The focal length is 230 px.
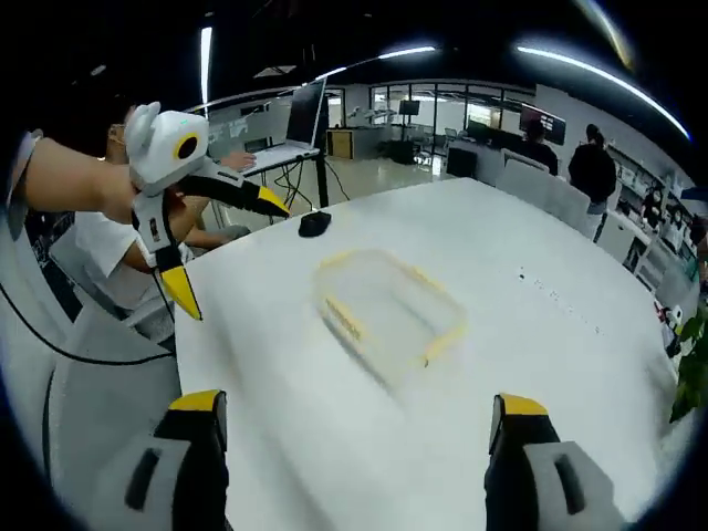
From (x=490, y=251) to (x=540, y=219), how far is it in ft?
1.413

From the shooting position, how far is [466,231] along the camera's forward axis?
1.683 ft

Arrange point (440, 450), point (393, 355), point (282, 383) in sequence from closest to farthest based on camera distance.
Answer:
point (440, 450) < point (282, 383) < point (393, 355)

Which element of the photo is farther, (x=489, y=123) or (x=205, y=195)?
(x=489, y=123)

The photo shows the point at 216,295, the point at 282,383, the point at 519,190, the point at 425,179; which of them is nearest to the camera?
the point at 282,383

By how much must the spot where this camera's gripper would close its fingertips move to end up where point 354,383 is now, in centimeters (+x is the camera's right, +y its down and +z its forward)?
(-1.1, 5.9, 12.0)

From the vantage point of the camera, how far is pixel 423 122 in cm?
420.3

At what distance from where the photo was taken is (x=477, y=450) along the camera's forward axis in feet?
0.560

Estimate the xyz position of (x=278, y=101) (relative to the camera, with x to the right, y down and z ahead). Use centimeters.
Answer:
(-180.0, -430.1, 408.5)

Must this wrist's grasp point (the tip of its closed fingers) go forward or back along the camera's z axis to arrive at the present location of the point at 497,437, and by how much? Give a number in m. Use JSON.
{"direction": "back", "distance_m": 0.063}

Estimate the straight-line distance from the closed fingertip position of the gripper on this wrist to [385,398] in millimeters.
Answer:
128

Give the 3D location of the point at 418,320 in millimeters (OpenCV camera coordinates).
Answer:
(90, 53, 315)

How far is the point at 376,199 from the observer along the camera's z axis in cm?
66.9

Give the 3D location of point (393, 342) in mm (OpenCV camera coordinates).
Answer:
(50, 77, 289)

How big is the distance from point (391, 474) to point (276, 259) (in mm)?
403

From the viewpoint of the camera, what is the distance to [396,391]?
237 millimetres

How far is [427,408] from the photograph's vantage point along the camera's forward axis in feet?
0.714

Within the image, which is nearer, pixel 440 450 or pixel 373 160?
pixel 440 450

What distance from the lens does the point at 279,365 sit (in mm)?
265

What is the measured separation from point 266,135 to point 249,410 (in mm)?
5940

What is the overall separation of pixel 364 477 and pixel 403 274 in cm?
26.2

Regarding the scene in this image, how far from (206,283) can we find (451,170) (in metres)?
4.321

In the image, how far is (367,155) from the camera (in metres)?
4.443

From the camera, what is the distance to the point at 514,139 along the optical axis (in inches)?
108.31

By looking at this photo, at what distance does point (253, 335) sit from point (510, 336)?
0.369m

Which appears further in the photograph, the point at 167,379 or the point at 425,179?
the point at 425,179

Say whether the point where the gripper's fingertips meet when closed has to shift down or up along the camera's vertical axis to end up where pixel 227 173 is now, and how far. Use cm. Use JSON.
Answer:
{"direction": "up", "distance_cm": 17.6}
